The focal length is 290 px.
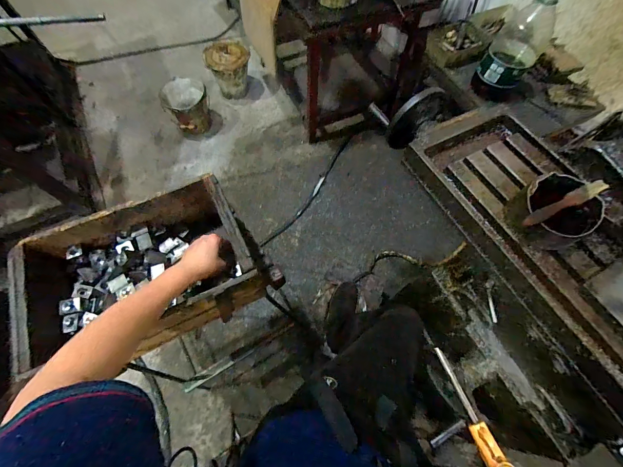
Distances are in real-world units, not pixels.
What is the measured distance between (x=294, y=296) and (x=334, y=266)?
9.58 inches

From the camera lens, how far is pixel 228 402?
1.118 m

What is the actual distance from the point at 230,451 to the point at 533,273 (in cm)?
63.0

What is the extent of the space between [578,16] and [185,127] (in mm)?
2001

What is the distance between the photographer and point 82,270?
1.773 ft

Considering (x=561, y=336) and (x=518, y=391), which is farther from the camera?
(x=518, y=391)

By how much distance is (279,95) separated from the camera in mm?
1898

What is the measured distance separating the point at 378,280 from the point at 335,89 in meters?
1.290

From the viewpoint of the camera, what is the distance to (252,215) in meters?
1.466

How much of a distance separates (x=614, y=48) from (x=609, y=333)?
5.048ft

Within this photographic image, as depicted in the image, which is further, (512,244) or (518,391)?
(518,391)

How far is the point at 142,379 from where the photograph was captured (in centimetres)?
116.4

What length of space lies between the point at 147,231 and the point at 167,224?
0.131 feet

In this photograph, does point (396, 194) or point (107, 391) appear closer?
point (107, 391)

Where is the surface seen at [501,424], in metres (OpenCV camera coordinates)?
(0.440, 0.444, 0.670)

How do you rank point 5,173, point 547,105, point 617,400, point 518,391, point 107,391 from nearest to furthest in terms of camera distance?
point 107,391 → point 617,400 → point 518,391 → point 547,105 → point 5,173

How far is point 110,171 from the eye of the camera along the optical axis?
1599mm

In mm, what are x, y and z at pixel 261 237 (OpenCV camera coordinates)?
(-250, 20, 1422)

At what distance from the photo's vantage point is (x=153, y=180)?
159.4cm

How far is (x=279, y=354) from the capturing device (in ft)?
3.976

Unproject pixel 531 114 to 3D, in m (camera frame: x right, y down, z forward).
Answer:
(0.972, -0.527, 1.270)

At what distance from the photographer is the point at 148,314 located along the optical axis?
0.374 m

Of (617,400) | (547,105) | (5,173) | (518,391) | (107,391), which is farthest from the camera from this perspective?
(5,173)
